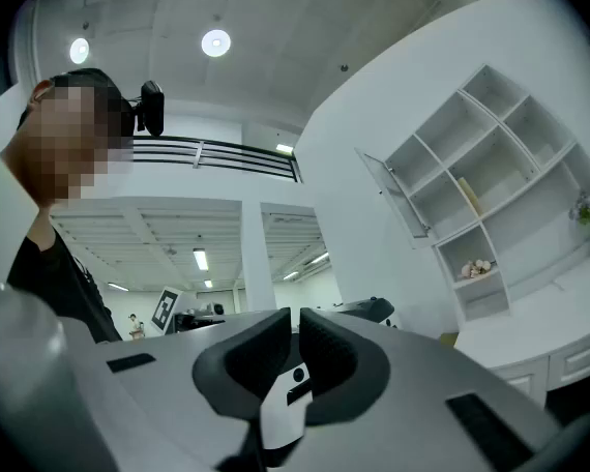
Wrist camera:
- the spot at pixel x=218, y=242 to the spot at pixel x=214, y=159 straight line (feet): 5
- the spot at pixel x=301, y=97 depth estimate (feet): 10
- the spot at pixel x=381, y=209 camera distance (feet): 4
